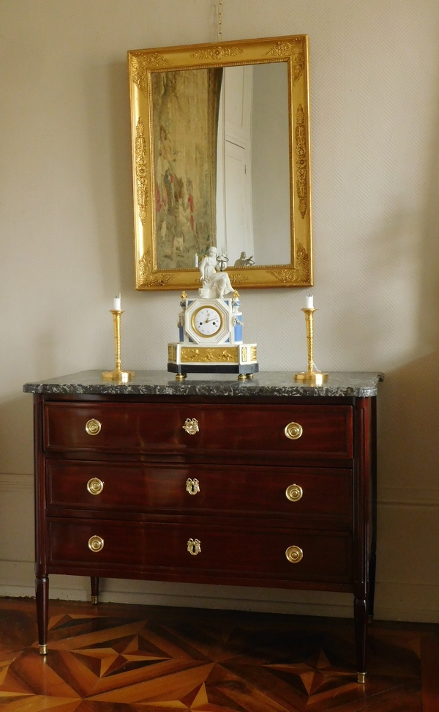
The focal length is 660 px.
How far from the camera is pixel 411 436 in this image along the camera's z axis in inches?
111

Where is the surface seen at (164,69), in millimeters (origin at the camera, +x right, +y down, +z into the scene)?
(-243, -1257, 2912)

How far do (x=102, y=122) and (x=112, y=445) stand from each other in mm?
1509

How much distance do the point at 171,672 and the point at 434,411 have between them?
147 centimetres

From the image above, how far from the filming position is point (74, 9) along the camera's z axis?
3035 millimetres

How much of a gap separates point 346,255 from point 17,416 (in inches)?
67.4

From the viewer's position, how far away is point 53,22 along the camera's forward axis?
305 centimetres

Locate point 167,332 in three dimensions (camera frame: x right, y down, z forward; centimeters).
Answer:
(-24, -11, 302)

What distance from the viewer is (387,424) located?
9.33 feet

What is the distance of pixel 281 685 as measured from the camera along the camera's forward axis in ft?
7.57

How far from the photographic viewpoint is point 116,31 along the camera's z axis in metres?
3.00

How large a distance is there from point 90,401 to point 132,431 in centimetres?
20

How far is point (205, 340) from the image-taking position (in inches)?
102

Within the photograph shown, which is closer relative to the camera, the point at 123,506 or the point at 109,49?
the point at 123,506

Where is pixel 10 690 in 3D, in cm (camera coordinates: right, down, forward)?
(-73, 116, 231)

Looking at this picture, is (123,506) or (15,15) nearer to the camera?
(123,506)

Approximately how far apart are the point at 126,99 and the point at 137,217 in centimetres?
54

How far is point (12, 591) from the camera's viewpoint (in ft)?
10.4

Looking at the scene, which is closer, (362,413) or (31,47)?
(362,413)

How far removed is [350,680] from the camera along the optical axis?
2342mm

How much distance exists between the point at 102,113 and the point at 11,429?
5.05ft
